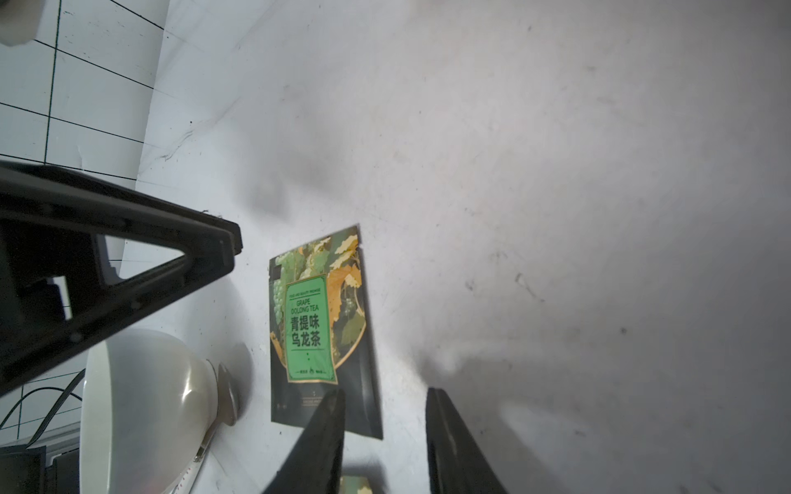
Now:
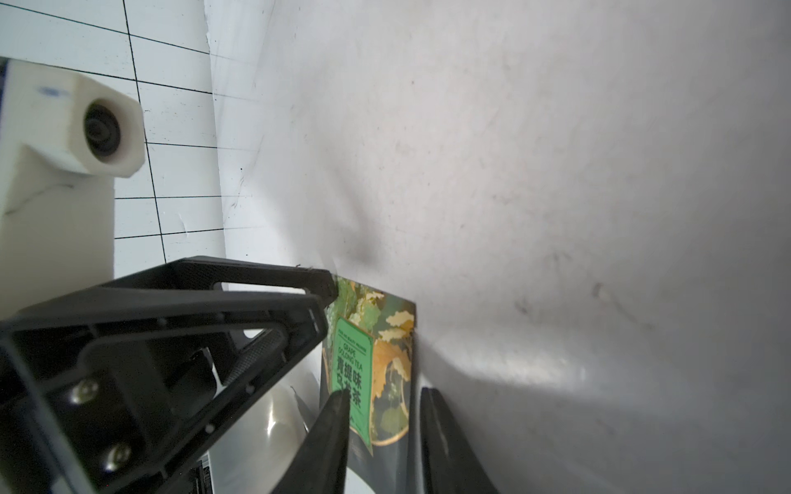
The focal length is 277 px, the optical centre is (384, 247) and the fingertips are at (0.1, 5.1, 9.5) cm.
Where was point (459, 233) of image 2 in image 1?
[434, 230]
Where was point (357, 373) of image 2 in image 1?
[313, 316]
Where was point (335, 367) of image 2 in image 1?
[289, 330]
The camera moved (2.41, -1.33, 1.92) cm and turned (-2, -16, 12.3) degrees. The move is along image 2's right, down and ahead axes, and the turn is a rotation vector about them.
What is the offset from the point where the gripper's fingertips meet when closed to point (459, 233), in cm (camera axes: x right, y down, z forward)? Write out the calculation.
In image 1: (434, 230)
Lens distortion: small
Without the rotation = (434, 230) rotated by (2, 16, -12.3) degrees = (514, 198)
Parallax in x = 514 − 459 = 55 px
Pixels from centre = 514 − 384 = 130 px
Depth = (focal length × move right − pixels from centre × move ahead) / parallax = (277 × 2.41 − 130 × 1.92) / 55 = (667.57 − 249.6) / 55 = 417.97 / 55 = 7.6 cm
Right of the camera = (x − centre x) × depth / focal length = (459 − 384) × 7.6 / 277 = 2.1 cm
Down from the camera = (y − centre y) × depth / focal length = (233 − 247) × 7.6 / 277 = -0.4 cm
Offset = (right, down, depth) − fingertips = (2.1, -0.4, 7.6) − (0.1, 5.1, 9.5) = (2.0, -5.5, -1.9) cm
Is that point where the fingertips would close? no
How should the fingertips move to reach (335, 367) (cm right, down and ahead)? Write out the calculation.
In image 1: (289, 330)
Lens distortion: small
Without the rotation = (289, 330) rotated by (2, 16, -12.3) degrees = (387, 325)
Parallax in x = 387 − 335 = 52 px
Pixels from centre = 387 − 384 = 3 px
Depth = (focal length × move right − pixels from centre × move ahead) / parallax = (277 × 2.41 − 3 × 1.92) / 52 = (667.57 − 5.76) / 52 = 661.81 / 52 = 12.7 cm
Right of the camera ≈ -2.2 cm
Down from the camera ≈ 5.1 cm
Offset = (right, down, depth) − fingertips = (-2.2, 5.1, 12.7) − (0.1, 5.1, 9.5) = (-2.3, 0.0, 3.2) cm
Is that point where the fingertips would close? no
